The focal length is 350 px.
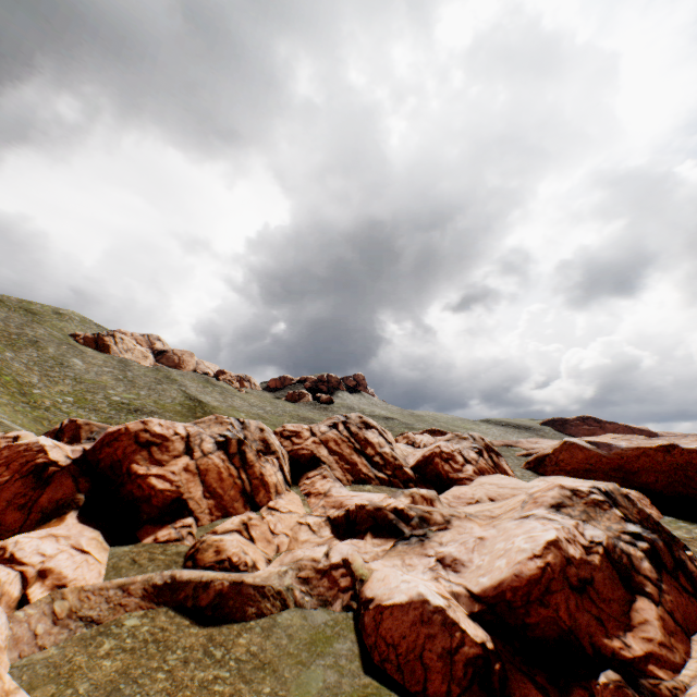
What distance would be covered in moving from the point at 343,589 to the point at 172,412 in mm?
43345

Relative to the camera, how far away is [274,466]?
30.8 m

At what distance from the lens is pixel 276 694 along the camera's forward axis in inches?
477

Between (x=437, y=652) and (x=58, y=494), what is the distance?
22.2 m

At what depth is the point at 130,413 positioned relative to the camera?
47562 millimetres

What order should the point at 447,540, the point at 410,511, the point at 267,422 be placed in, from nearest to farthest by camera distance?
the point at 447,540 < the point at 410,511 < the point at 267,422

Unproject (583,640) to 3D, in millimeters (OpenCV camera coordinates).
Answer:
(9155, 11406, 13594)

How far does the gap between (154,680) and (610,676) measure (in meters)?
16.2

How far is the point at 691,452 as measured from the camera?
41.9 metres

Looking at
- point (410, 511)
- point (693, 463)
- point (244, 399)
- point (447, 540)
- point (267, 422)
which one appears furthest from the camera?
point (244, 399)

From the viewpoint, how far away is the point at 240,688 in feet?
40.0

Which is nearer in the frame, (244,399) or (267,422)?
(267,422)

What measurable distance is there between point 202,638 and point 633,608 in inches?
710

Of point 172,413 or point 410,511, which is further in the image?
point 172,413

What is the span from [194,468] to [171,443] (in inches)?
108

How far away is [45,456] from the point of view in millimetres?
22094

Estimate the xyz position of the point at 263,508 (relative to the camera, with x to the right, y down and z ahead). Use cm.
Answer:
(-668, 1248, 2725)

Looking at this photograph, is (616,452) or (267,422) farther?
(267,422)

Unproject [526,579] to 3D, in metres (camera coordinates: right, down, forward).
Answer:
(7.38, 9.59, 14.44)

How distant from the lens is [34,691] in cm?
1140

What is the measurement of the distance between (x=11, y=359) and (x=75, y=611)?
51.2m

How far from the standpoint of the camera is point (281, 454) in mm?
33250

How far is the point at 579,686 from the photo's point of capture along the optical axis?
12.4 m
